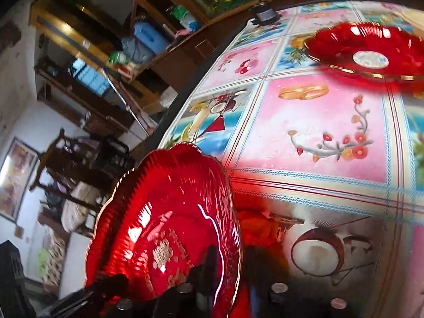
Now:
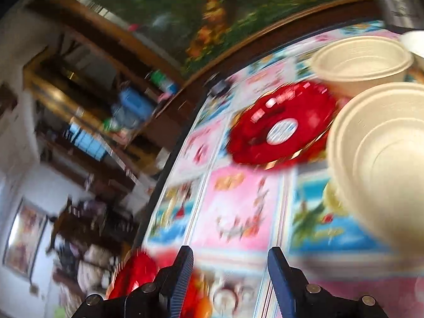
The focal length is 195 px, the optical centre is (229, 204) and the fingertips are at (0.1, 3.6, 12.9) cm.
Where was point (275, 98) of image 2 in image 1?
[360, 29]
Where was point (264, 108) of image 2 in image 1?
[347, 32]
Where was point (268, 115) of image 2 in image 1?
[352, 41]
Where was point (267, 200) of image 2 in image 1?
[370, 121]
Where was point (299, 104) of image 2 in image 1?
[386, 44]
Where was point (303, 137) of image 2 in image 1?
[403, 71]
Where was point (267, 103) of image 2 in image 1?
[351, 29]
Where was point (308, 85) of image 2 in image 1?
[401, 31]
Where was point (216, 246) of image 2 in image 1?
[292, 168]
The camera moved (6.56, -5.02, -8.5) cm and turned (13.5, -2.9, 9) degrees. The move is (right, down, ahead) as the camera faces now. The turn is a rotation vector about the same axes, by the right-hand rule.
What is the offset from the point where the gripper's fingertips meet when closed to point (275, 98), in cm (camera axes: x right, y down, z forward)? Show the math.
In image 1: (360, 29)
Lens distortion: too large to triangulate
Depth by eye ≈ 24.4 cm
Right of the camera ≈ 6.7 cm
Down from the camera ≈ -15.2 cm
Offset = (right, down, depth) - fingertips = (6.7, -15.2, 24.4) - (0.1, 3.6, 12.9) = (6.6, -18.8, 11.5) cm
Would closing now pinch that exact spot? no
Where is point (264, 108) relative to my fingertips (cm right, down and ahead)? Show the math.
In image 1: (347, 32)
Lens distortion: too large to triangulate
Depth by eye ≈ 25.6 cm
Right of the camera ≈ 5.1 cm
Down from the camera ≈ -14.1 cm
Offset = (right, down, depth) - fingertips = (5.1, -14.1, 25.6) - (0.1, 3.6, 12.9) = (5.0, -17.7, 12.7) cm
Would closing now pinch that exact spot? no
